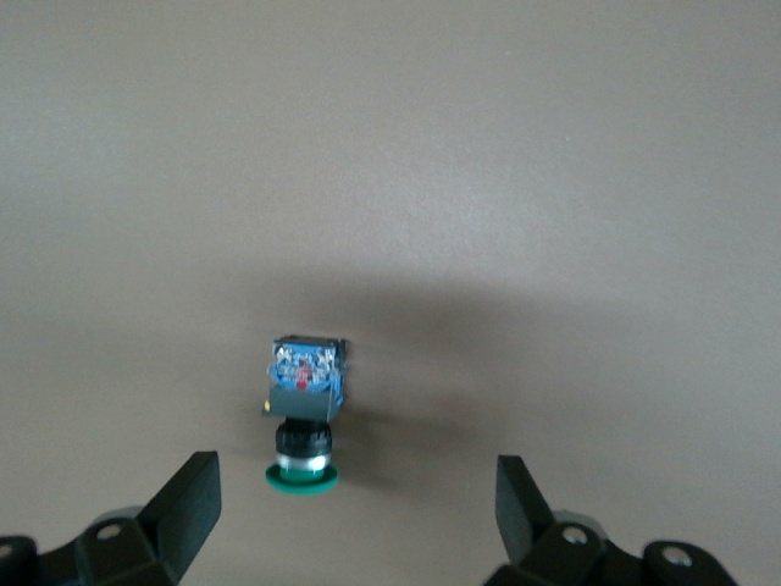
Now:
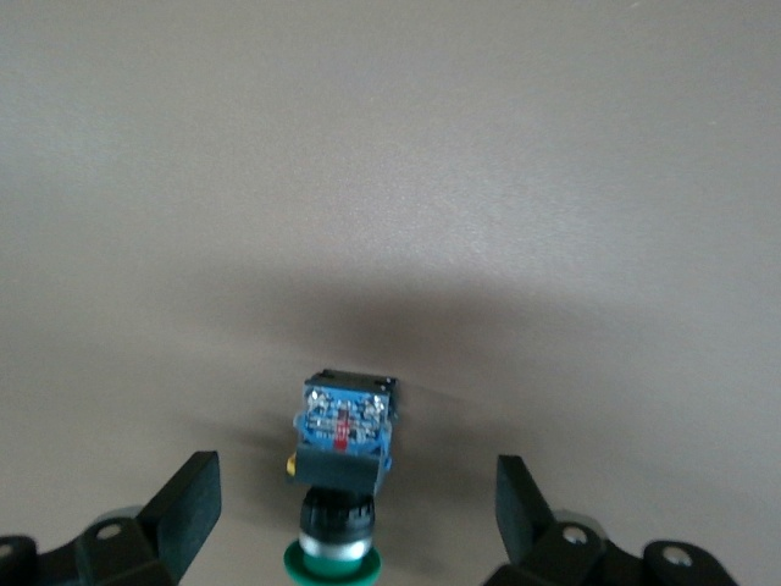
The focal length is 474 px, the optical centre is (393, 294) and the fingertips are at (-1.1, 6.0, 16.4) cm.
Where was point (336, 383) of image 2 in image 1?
[297, 341]
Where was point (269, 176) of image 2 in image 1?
[264, 179]
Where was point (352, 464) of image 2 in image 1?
[310, 400]
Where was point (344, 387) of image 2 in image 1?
[303, 344]
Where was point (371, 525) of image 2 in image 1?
[329, 446]
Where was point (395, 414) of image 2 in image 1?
[344, 365]
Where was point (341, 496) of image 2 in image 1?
[304, 423]
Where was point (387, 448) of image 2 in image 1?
[337, 388]
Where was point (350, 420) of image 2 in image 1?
[307, 367]
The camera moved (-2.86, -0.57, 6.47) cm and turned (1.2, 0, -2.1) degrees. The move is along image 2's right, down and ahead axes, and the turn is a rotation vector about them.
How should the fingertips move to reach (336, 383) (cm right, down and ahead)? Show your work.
Same point in image 1: (297, 341)
Lens distortion: small
Without the rotation = (297, 341) rotated by (-1.2, 0, 2.1) degrees = (295, 347)
Parallax in x = 295 − 336 = -41 px
Pixels from centre = 295 − 393 = -98 px
Depth = (focal length × move right − pixels from centre × move ahead) / parallax = (474 × (-2.86) − (-98) × 6.47) / (-41) = (-1355.64 − (-634.06)) / (-41) = -721.58 / (-41) = 17.6 cm
Right of the camera = (x − centre x) × depth / focal length = (336 − 393) × 17.6 / 474 = -2.1 cm
Down from the camera = (y − centre y) × depth / focal length = (383 − 294) × 17.6 / 474 = 3.3 cm
From the fingertips = (right, down, depth) − fingertips = (-2.1, 3.3, 17.6) − (-1.1, 6.0, 16.4) = (-1.0, -2.7, 1.2) cm
Between the fingers? no
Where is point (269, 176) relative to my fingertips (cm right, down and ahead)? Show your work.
Same point in image 1: (264, 179)
Lens distortion: small
Without the rotation = (264, 179) rotated by (-1.2, 0, 2.1) degrees = (269, 185)
Parallax in y = 185 − 176 = 9 px, too small to triangulate
Estimated depth ≈ 19.9 cm
Right of the camera = (x − centre x) × depth / focal length = (269 − 393) × 19.9 / 474 = -5.2 cm
Down from the camera = (y − centre y) × depth / focal length = (176 − 294) × 19.9 / 474 = -5.0 cm
From the fingertips = (right, down, depth) − fingertips = (-5.2, -5.0, 19.9) − (-1.1, 6.0, 16.4) = (-4.1, -11.0, 3.5) cm
Between the fingers? no
